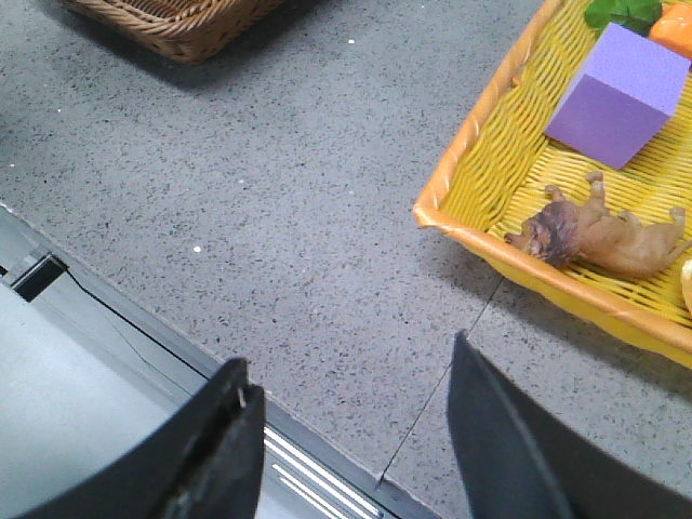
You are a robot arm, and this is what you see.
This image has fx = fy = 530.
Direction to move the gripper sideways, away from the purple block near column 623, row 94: left.
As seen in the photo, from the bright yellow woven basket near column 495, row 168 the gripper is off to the left.
